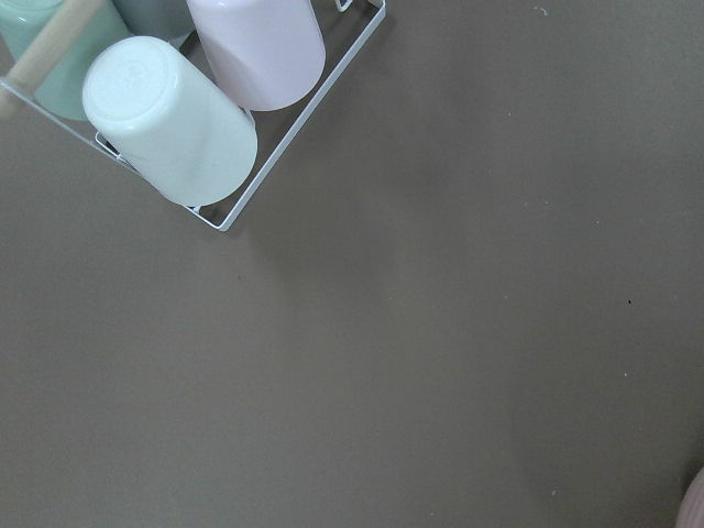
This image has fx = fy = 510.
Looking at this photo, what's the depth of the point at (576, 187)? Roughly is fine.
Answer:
approximately 40 centimeters
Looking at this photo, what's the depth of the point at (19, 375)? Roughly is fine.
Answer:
approximately 41 centimeters
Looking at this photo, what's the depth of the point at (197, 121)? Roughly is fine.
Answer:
approximately 27 centimeters
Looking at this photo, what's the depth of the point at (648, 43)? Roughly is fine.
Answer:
approximately 41 centimeters
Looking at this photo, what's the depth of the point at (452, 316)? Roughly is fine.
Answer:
approximately 39 centimeters
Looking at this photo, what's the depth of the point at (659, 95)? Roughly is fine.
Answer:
approximately 40 centimeters
